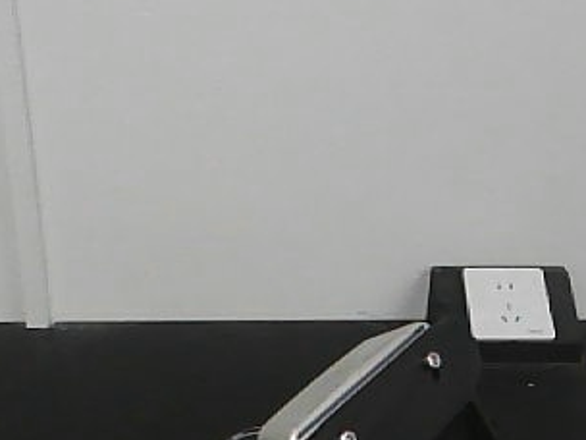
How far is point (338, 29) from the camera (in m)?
0.94
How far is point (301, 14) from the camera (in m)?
0.93
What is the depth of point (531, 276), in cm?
101.4
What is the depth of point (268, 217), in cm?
101.8
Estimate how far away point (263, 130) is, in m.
0.98
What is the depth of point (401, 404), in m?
0.29
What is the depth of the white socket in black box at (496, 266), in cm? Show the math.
Edge pixels: (430, 267), (561, 265)
Physical size ≈ 14.3 cm
Size in the image = sqrt((561 - 430)^2 + (267 - 265)^2) = 131 px
Focal length ≈ 950 px
Distance from the camera = focal length * physical size / size in the image = 950 * 14.3 / 131 = 103.7 cm
